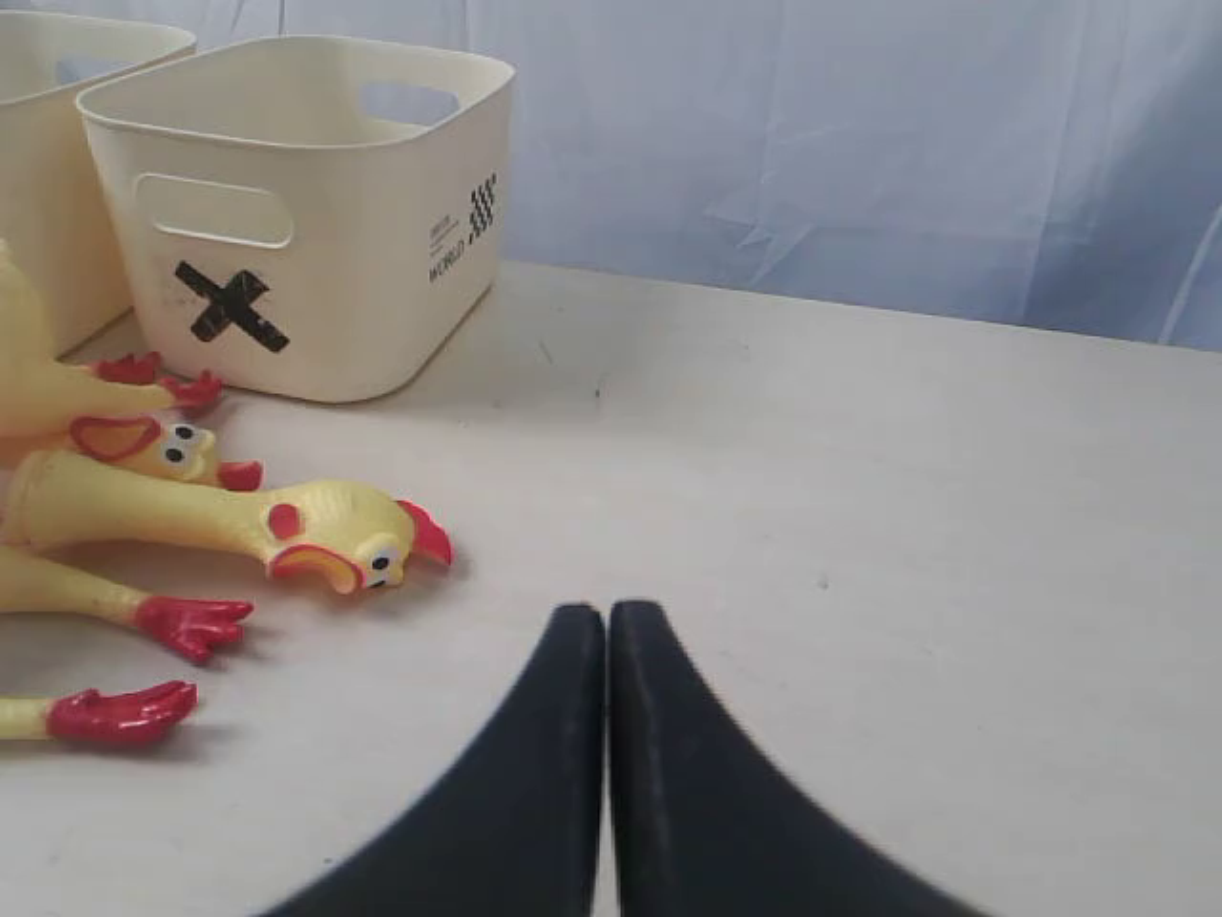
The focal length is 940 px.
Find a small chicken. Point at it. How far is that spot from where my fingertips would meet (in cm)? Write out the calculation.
Where the fingertips would meet: at (604, 668), depth ~ 12.0 cm
Small chicken: at (138, 444), depth ~ 39.0 cm
Forward = object depth - fingertip depth = 39.0 - 12.0 = 27.0 cm
Right of the fingertips ~ -19.3 cm
Down from the fingertips ~ -2.1 cm
Total distance = sqrt(forward**2 + right**2 + down**2) = sqrt(27.0**2 + (-19.3)**2 + (-2.1)**2) = 33.3 cm
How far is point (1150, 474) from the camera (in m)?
0.512
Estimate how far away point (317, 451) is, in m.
0.478
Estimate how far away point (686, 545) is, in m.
0.435
